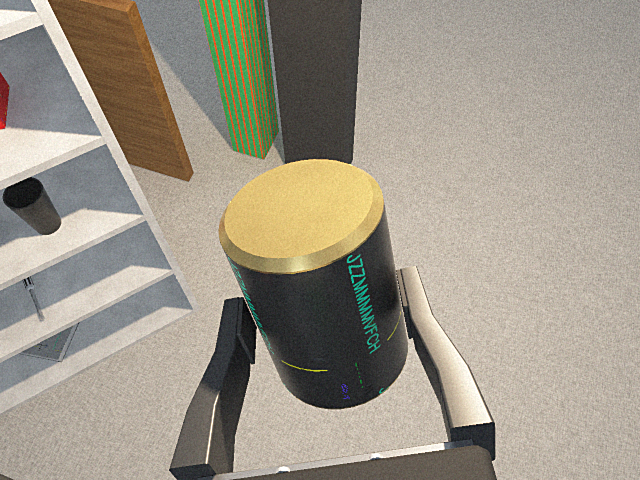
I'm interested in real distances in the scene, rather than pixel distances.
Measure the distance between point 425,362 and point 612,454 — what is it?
1354 mm

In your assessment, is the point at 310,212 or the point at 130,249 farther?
the point at 130,249

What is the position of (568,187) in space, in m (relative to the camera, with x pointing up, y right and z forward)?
(0.159, 0.754, 1.726)

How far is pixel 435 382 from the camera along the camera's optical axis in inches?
9.10

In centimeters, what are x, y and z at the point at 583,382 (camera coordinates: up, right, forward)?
(-35.8, 66.2, 142.8)

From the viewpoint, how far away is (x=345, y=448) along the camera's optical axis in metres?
1.36

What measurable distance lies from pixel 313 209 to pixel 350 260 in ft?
0.10

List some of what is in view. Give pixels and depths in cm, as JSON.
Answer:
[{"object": "can", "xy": [319, 279], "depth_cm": 22.6}]

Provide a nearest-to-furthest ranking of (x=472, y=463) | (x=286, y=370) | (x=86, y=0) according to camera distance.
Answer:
(x=472, y=463) → (x=286, y=370) → (x=86, y=0)

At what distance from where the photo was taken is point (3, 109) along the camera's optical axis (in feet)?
3.05

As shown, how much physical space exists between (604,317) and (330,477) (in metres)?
1.52

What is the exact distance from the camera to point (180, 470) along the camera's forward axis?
8.39 inches

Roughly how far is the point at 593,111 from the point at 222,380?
195.1cm

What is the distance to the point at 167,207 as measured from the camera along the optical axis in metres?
1.71

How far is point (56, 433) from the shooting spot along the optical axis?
1.38m

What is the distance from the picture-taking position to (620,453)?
1342mm

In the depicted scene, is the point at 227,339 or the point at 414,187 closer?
the point at 227,339

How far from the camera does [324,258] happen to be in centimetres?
22.2
